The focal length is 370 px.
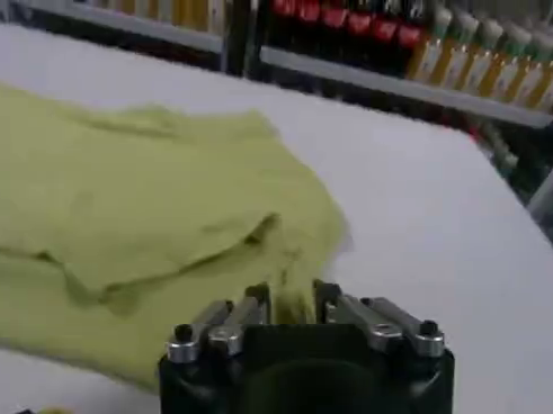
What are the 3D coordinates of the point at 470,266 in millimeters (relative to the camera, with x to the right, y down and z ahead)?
(187, 57, 353)

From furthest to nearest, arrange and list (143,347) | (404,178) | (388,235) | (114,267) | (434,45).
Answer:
(434,45) > (404,178) > (388,235) > (114,267) > (143,347)

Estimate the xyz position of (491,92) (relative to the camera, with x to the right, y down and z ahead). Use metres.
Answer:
(0.629, -0.333, 1.074)

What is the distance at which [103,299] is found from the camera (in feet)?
0.808

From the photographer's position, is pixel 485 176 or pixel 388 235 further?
pixel 485 176

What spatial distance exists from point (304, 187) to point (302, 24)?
2.722ft

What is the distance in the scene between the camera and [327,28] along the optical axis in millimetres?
1052

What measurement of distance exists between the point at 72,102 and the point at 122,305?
0.315 meters

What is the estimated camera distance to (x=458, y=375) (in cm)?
25.1

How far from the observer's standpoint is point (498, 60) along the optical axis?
3.364ft

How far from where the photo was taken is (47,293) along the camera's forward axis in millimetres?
243

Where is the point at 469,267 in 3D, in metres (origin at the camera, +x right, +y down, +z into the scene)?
(0.185, 0.058, 0.351)

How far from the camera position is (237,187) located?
374 millimetres

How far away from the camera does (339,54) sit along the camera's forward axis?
1088mm

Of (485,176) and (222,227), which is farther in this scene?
(485,176)

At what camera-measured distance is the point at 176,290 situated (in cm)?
26.3

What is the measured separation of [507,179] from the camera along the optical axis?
1194mm

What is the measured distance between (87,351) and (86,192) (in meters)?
0.158

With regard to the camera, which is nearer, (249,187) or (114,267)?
(114,267)

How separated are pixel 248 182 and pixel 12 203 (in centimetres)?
20.2

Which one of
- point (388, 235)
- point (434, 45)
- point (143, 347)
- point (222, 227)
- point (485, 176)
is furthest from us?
point (434, 45)

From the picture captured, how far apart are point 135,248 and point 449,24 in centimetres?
107.8

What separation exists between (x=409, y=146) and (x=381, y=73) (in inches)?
23.91
